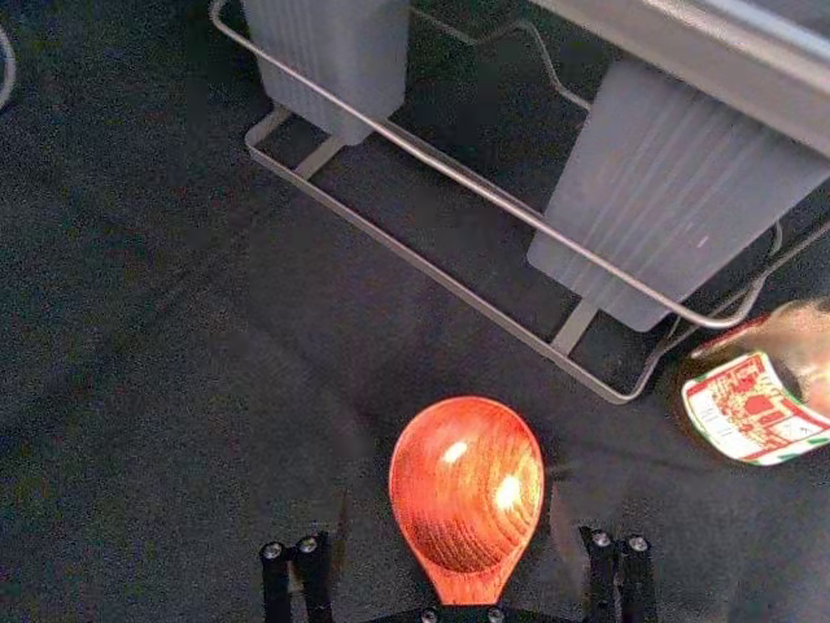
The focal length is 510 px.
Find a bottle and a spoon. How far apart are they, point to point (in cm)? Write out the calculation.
Bottle: at (756, 383), depth ≈ 18.5 cm
Spoon: at (464, 473), depth ≈ 20.3 cm
Offset in the image plane ≈ 11.2 cm
Depth offset = 20.3 − 18.5 = 1.8 cm
Distance = √(offset in the image plane² + depth offset²) = √(11.2² + 1.8²) = 11.3 cm
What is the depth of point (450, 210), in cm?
27.9
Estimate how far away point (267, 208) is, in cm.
27.3
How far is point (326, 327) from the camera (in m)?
0.25
